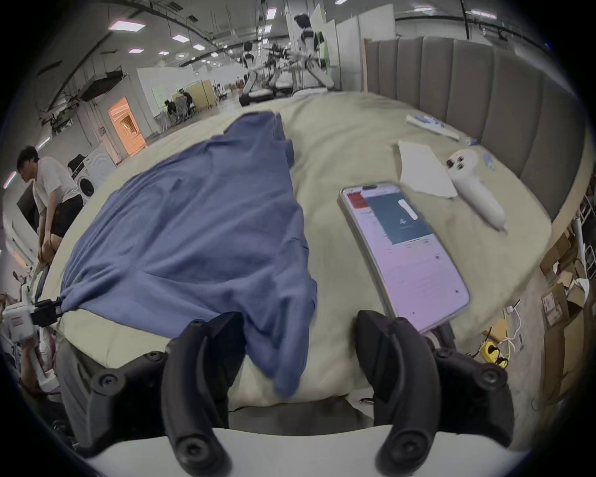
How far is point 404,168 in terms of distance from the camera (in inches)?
7.63

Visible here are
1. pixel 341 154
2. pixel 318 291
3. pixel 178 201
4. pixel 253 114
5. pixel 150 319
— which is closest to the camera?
pixel 318 291

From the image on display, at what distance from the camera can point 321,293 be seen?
12.2 cm

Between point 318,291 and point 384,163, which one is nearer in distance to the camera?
point 318,291

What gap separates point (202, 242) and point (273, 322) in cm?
10.1

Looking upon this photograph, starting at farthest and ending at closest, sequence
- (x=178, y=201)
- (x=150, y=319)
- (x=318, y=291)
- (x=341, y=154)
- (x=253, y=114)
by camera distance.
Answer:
1. (x=253, y=114)
2. (x=341, y=154)
3. (x=178, y=201)
4. (x=150, y=319)
5. (x=318, y=291)

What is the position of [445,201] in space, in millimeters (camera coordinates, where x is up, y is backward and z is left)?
(44, -156, -173)

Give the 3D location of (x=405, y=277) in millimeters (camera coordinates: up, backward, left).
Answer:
(-28, -111, -78)

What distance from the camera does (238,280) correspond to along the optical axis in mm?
174

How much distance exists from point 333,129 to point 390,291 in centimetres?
33.5

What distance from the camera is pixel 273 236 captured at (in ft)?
0.501

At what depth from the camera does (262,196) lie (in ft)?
0.597

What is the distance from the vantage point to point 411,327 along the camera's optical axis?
87 mm

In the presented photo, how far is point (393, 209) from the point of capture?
152mm

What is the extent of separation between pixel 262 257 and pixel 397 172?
0.200 metres

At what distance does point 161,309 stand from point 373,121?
0.546m

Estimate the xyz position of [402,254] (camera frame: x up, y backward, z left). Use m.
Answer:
(-0.013, -0.122, -0.081)

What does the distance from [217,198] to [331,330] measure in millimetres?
183

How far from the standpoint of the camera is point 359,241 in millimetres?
142

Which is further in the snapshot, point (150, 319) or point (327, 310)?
point (150, 319)

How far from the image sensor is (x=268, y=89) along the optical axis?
111.47 inches

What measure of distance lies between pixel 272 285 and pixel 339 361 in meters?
0.094

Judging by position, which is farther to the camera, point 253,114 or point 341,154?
point 253,114
